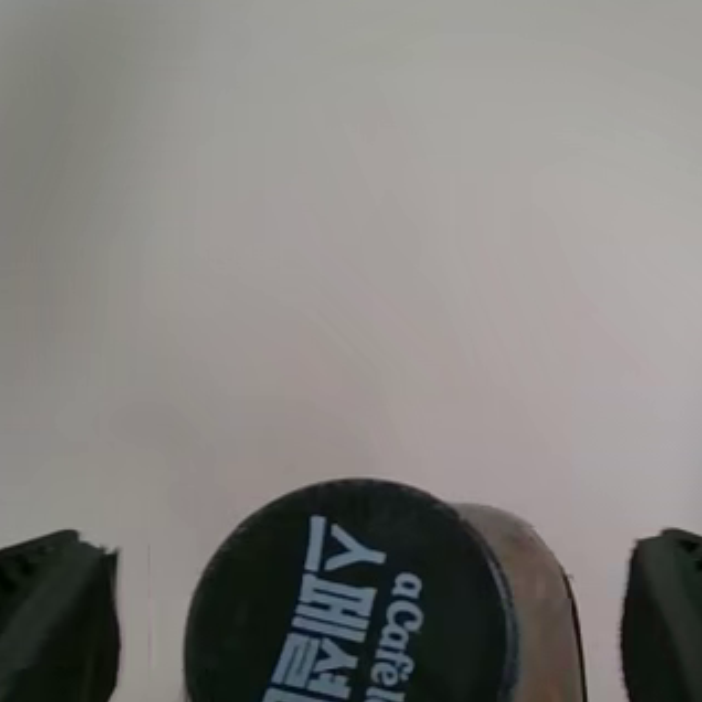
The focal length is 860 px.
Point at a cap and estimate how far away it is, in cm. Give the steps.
Pixel: (349, 630)
Edge pixels: (186, 646), (515, 646)
Apparent size = 515 - 186 = 329 px
True size ~ 3.6 cm
Depth = focal length * true size / apparent size = 860 * 3.6 / 329 = 9.4 cm
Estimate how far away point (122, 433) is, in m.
0.286
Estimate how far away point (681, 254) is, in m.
0.309
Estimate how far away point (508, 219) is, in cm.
31.4
